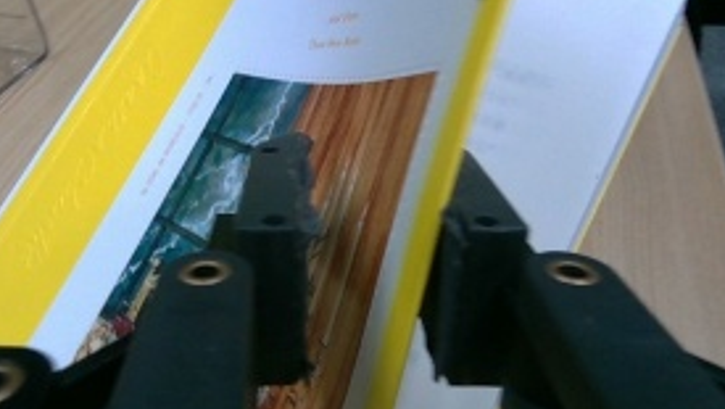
Looking through the camera, the surface at (x=686, y=157) is about 0.26m away.
Looking through the camera, the surface at (x=90, y=241) is about 0.16m away.
Looking through the camera, the surface at (x=19, y=220) is about 0.15m away.
